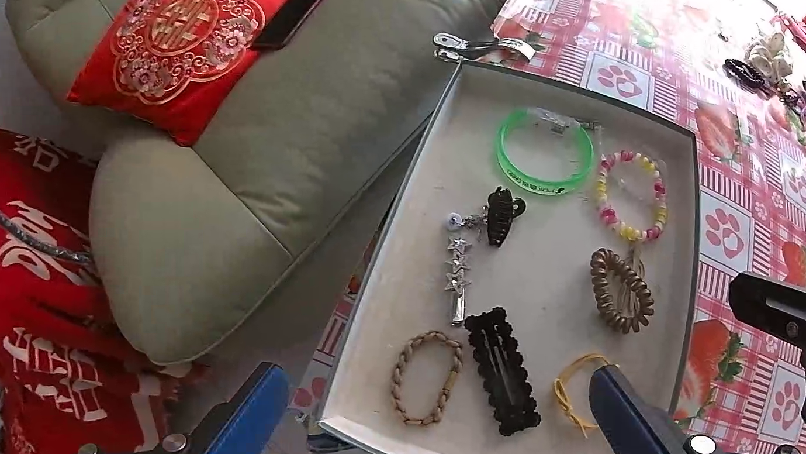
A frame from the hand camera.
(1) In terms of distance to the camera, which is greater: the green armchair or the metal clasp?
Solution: the green armchair
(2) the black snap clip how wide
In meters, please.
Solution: 0.027 metres
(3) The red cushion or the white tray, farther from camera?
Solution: the red cushion
